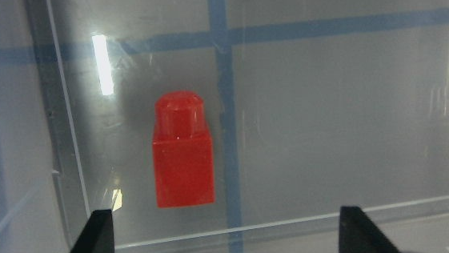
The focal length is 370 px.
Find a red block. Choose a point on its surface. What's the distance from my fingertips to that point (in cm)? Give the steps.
Where the fingertips would meet: at (223, 216), depth ≈ 16.0 cm
Red block: at (182, 141), depth ≈ 18.9 cm
Forward = object depth - fingertip depth = 18.9 - 16.0 = 2.9 cm
Right of the fingertips ≈ -1.9 cm
Down from the fingertips ≈ -2.8 cm
Total distance = √(forward² + right² + down²) = √(2.9² + (-1.9)² + (-2.8)²) = 4.5 cm
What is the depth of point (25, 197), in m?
0.209
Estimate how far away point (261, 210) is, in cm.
24.3
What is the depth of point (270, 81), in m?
0.224
